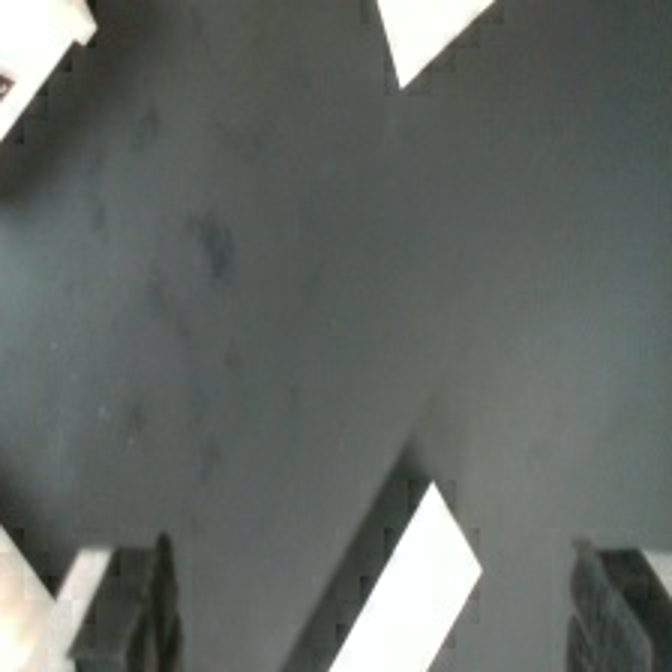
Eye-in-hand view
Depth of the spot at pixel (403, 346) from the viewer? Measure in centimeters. The range from the camera to the spot at pixel (403, 346) is 23.7 cm.
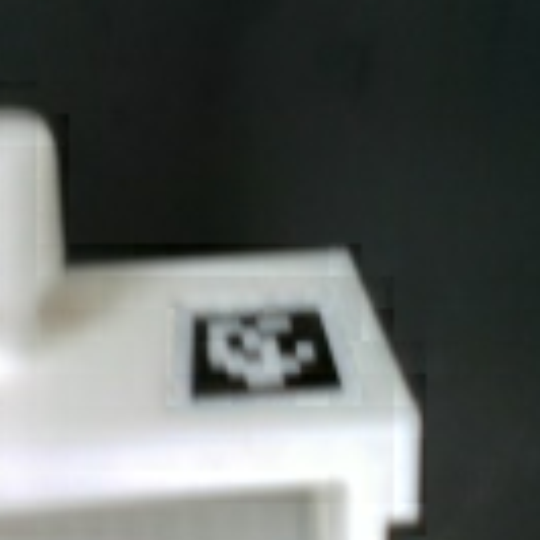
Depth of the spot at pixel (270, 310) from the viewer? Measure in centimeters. The range from the camera to the spot at pixel (270, 310) is 9.6 cm.
